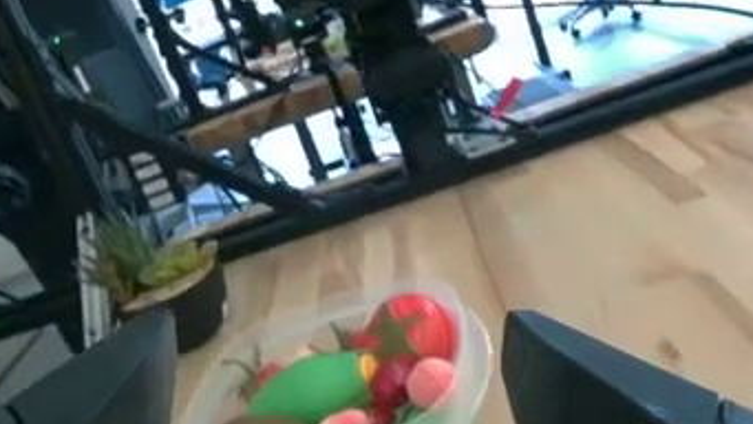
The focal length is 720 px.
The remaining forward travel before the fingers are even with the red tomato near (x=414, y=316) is 0.270 m.
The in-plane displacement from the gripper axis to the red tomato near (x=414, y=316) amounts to 0.059 m right and 0.142 m down.
